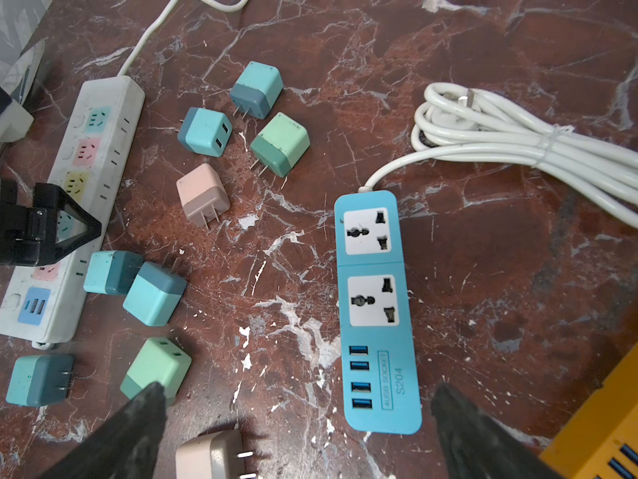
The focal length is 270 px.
[request] How far into the scene is the red-brown marbled table at <503, 290>, counting from the camera (cm)?
[reply] 21.7 cm.
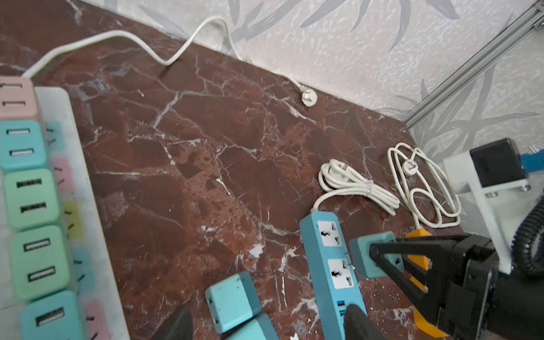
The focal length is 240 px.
[request] How far into the scene is the teal plug at <360, 252>, counting from the camera (cm)?
[reply] 27.6 cm.
